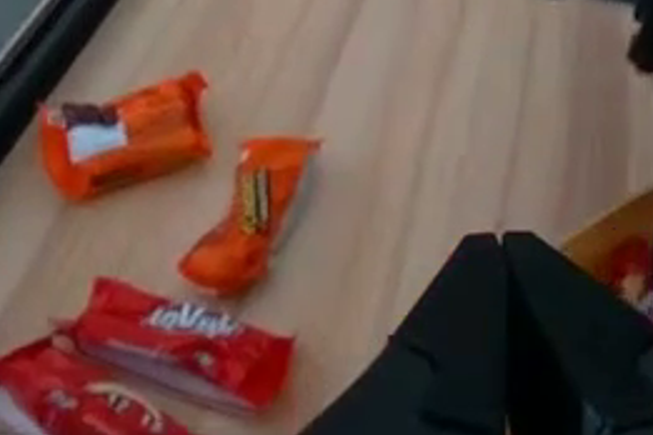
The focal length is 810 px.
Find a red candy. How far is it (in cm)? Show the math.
Location: (166, 338)
Endpoints: (86, 310), (283, 384)
Size in pixels = √((283 − 86)² + (384 − 310)²) = 210 px
Physical size ≈ 7.8 cm
Distance = focal length × physical size ÷ size in pixels = 810 × 7.8 ÷ 210 = 30.1 cm
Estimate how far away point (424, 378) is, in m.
0.067
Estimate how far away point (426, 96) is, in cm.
39.4
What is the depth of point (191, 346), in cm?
28.6
